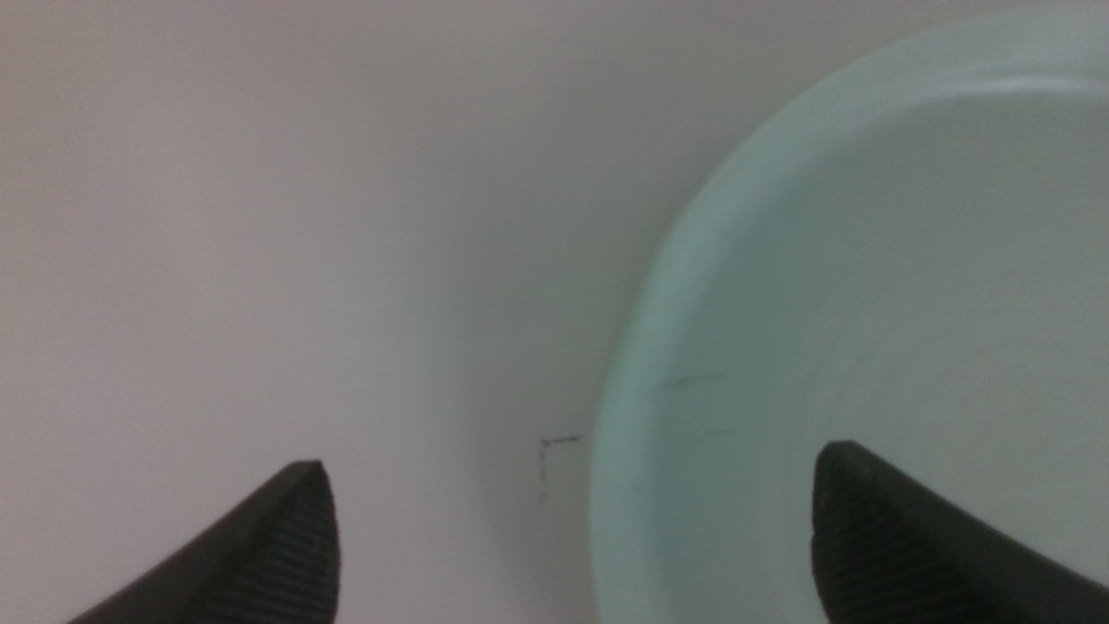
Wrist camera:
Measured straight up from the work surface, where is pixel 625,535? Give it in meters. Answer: About 0.000m.
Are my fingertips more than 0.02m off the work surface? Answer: Yes.
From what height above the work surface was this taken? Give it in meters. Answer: About 0.168m.
